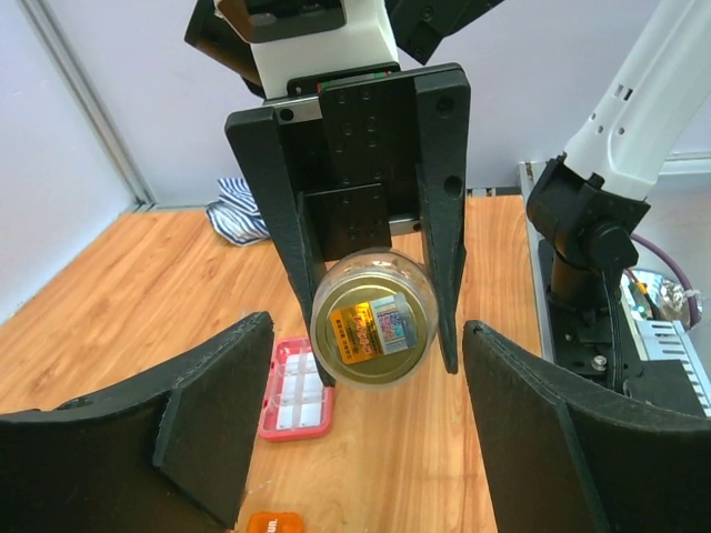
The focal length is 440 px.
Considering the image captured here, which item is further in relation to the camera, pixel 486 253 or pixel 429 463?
pixel 486 253

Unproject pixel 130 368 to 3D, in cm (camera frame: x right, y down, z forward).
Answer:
(-26.6, 11.2, 49.4)

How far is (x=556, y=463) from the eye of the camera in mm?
72

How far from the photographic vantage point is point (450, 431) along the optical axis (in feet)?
1.206

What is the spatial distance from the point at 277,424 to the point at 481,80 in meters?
0.536

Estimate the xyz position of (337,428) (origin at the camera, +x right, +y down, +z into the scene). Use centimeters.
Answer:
(-2.3, 14.2, 39.0)

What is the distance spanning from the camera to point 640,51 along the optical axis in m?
0.314

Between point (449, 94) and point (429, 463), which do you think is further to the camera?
point (429, 463)

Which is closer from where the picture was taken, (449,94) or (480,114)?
(449,94)

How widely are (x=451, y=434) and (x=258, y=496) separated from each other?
0.552ft

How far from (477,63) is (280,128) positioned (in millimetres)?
526

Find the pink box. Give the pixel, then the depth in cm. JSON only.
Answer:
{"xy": [297, 391], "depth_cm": 42.1}

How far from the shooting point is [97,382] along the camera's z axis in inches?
19.12

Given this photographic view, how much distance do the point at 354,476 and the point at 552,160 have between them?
12.54 inches

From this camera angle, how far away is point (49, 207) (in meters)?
0.703

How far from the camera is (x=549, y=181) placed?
381 millimetres

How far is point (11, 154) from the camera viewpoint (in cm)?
64.8

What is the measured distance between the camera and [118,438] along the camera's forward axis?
2.42 inches
